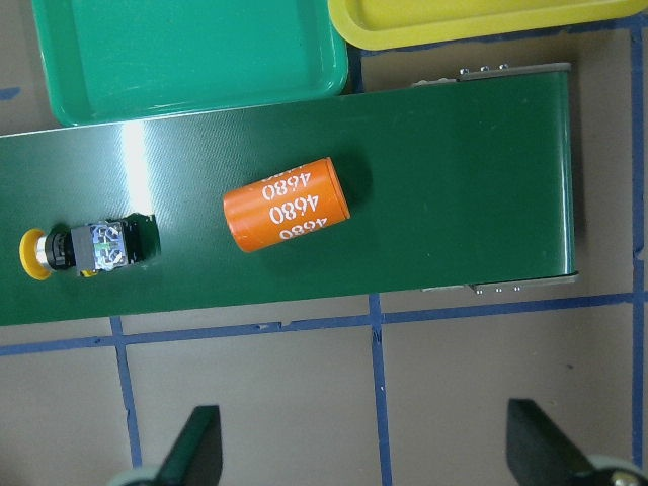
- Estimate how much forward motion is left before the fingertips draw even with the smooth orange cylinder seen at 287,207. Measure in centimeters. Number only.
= 16.6
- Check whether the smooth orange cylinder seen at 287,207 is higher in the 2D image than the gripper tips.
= yes
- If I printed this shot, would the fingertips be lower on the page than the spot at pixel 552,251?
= yes
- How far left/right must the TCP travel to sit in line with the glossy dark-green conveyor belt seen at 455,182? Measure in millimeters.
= right 82
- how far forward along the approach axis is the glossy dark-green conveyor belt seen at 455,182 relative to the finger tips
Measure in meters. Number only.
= 0.197
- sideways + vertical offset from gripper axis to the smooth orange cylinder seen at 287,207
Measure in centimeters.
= left 3.9; up 6.4
